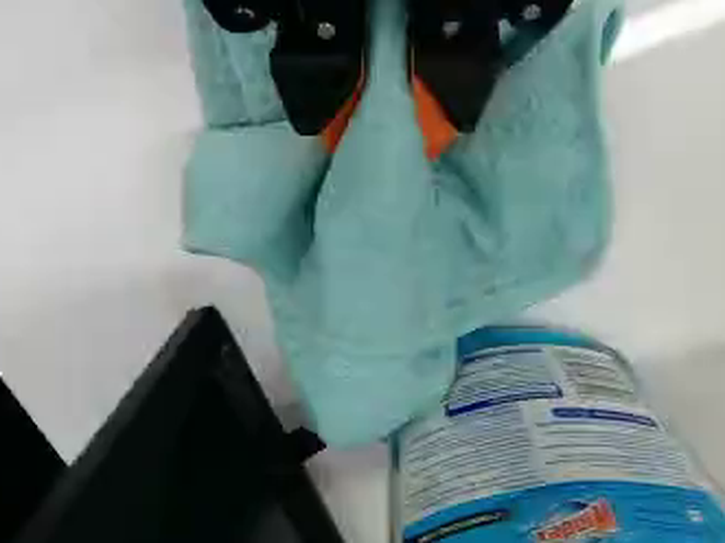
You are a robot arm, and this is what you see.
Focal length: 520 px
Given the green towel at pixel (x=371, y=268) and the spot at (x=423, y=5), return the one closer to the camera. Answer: the spot at (x=423, y=5)
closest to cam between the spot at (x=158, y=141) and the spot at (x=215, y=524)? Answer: the spot at (x=215, y=524)
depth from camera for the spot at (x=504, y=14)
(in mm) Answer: ~123 millimeters
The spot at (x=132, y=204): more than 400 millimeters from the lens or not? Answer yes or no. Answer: no
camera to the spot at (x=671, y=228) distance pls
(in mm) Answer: ~222 millimeters
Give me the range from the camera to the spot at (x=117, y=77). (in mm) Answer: ~206 millimeters
